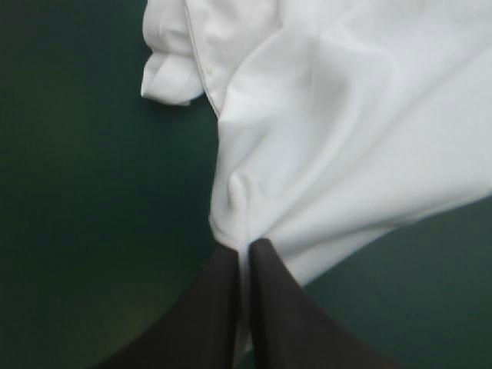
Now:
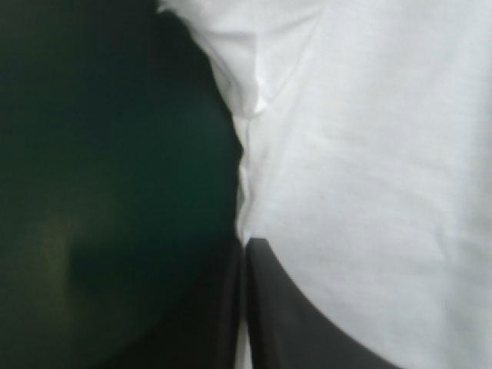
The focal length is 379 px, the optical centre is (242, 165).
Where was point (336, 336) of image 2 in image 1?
on the gripper
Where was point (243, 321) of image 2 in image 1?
on the gripper
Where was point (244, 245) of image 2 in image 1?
on the gripper
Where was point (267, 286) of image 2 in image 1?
on the gripper
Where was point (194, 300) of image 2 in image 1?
on the gripper
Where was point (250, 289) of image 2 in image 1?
on the gripper
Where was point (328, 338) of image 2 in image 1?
on the gripper
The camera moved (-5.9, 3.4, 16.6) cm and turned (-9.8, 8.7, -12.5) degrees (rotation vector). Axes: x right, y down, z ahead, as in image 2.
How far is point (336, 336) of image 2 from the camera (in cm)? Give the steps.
In image 1: it moves with the camera, so can't triangulate
Depth by eye ≈ 6.8 cm
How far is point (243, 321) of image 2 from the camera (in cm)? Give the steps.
In image 1: it moves with the camera, so can't triangulate
Depth by eye ≈ 11.4 cm
